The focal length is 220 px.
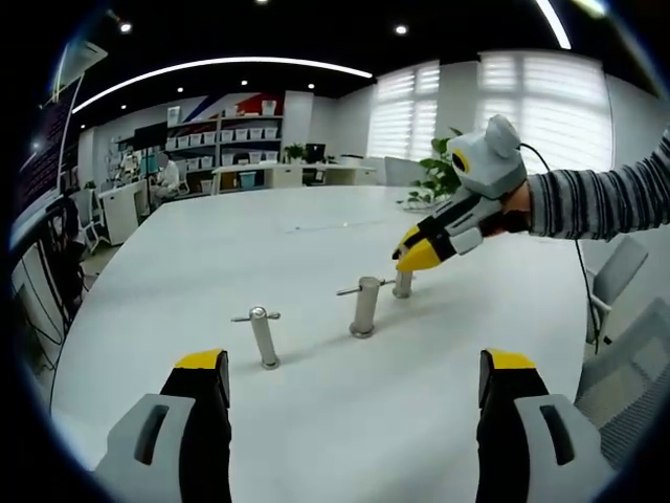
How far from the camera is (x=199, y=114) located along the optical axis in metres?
3.410

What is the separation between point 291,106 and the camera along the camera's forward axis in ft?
13.720

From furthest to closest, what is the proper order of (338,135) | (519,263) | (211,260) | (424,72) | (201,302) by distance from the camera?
(338,135), (424,72), (519,263), (211,260), (201,302)

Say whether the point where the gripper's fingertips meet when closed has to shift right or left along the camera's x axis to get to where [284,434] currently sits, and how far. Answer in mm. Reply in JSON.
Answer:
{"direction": "left", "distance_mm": 51}

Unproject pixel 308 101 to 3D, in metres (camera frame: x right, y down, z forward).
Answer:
(-0.975, -3.691, 4.288)

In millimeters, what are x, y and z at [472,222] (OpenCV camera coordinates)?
(119, -33, 190)

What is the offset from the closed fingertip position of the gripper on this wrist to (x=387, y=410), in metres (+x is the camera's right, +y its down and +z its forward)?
(0.028, 0.066, 0.031)

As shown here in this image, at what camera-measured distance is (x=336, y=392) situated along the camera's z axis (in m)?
0.160

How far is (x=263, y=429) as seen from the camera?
119 mm

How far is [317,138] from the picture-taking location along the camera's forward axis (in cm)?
472.5

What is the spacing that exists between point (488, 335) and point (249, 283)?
32.5 cm

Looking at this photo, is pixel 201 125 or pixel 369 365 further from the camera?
pixel 201 125

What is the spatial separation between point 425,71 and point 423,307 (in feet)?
12.211

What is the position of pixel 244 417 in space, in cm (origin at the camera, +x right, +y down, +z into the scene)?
(-8.1, 12.5, 12.4)

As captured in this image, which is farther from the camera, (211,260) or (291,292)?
(211,260)

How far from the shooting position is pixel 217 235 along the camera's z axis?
17.11 inches

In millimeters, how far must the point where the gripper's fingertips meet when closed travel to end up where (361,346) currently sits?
101

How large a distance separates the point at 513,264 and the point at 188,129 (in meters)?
5.490

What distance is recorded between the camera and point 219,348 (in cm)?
18.1

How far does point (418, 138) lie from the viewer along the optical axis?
2.833 meters

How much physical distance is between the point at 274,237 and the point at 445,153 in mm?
754

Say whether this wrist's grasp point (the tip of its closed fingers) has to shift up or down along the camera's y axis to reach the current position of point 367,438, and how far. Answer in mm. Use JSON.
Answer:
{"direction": "down", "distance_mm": 76}

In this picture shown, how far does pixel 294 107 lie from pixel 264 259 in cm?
532.2

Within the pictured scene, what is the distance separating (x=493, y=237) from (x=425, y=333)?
562mm

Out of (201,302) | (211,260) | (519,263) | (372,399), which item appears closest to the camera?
(372,399)

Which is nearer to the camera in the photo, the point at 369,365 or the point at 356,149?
the point at 369,365

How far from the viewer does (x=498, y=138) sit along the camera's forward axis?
145mm
